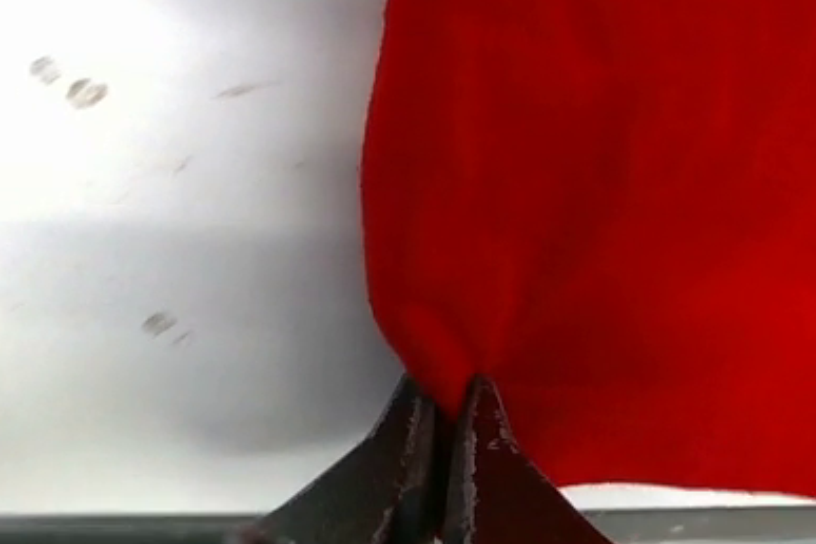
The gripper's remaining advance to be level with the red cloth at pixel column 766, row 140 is 1.1 in.
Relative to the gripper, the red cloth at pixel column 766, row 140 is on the right.
